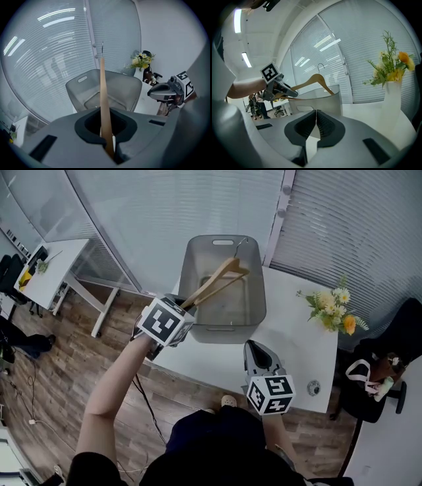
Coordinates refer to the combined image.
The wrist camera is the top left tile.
- Between the spot at (78, 66) and the spot at (119, 77), which is further from where the shot was taken?
A: the spot at (119, 77) B: the spot at (78, 66)
- B
- Distance of the spot at (136, 76) from the lens?
A: 17.2cm B: 37.3cm
- B
- I'm wondering how far the spot at (61, 107) is from the spot at (79, 44).
A: 73.4cm B: 108.8cm C: 49.5cm
- A
- Between the spot at (61, 63) and the spot at (61, 107), what's closest to the camera?
A: the spot at (61, 107) B: the spot at (61, 63)
- B
- In this picture, how far from the camera is the spot at (88, 81)?
A: 28.1cm B: 39.4cm
- B
- Need depth of the spot at (79, 44) from the camera.
A: 65.9cm B: 248.4cm C: 128.0cm D: 34.0cm
- D
